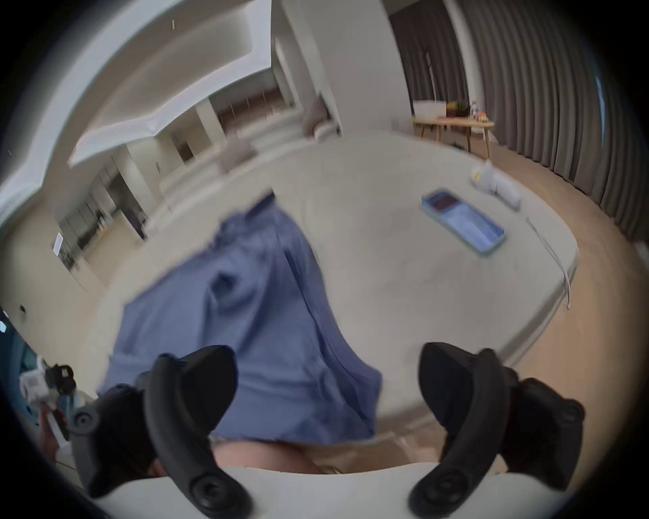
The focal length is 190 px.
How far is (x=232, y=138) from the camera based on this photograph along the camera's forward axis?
1.879m

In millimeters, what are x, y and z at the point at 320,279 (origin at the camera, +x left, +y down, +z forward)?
(5, 27, 261)

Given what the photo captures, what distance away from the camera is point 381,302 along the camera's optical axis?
0.699 ft

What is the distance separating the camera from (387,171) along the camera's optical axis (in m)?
0.431

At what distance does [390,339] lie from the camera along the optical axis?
18.1 cm

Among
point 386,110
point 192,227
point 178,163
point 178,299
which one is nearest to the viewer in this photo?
point 178,299

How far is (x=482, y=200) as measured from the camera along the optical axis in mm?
267

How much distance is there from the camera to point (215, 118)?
154.37 inches

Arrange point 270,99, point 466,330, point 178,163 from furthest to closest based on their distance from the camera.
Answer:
point 178,163
point 270,99
point 466,330

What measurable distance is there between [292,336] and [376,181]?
0.365 metres

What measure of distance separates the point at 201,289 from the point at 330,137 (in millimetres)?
1895

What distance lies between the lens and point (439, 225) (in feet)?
0.864

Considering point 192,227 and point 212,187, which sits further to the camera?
point 212,187

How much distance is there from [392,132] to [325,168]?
5.438ft

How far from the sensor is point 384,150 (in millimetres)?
556

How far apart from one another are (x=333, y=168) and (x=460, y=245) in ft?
1.428

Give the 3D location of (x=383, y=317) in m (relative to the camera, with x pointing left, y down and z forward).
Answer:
(-0.066, 0.064, 0.200)

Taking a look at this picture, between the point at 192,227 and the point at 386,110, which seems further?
the point at 386,110

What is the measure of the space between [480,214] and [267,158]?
2.022 metres

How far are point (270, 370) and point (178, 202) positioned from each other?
2945 millimetres

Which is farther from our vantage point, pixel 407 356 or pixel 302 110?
pixel 302 110

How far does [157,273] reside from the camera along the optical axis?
1.525ft

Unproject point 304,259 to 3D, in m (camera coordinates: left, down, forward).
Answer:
(0.029, -0.001, 0.286)
